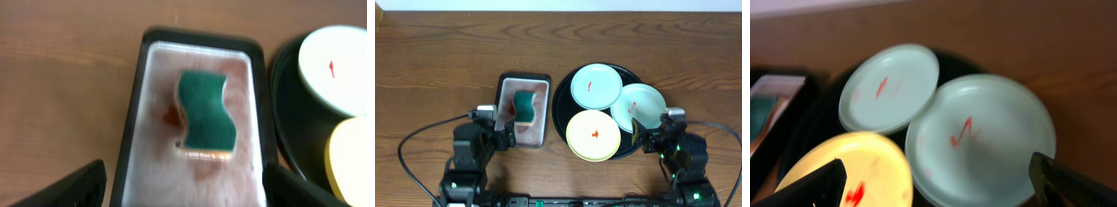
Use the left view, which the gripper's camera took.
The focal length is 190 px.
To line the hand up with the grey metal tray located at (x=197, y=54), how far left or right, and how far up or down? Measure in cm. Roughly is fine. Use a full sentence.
The lateral and vertical move bringing the gripper in line with the grey metal tray located at (x=197, y=54) is 2 cm right and 1 cm up.

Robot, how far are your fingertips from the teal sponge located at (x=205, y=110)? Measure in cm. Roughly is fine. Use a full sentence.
The gap between the jaw tips and the teal sponge located at (x=205, y=110) is about 16 cm.

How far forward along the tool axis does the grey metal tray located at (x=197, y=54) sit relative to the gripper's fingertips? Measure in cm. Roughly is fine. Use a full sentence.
Along the gripper's pointing direction, the grey metal tray located at (x=197, y=54) lies ahead of the fingertips by 25 cm.

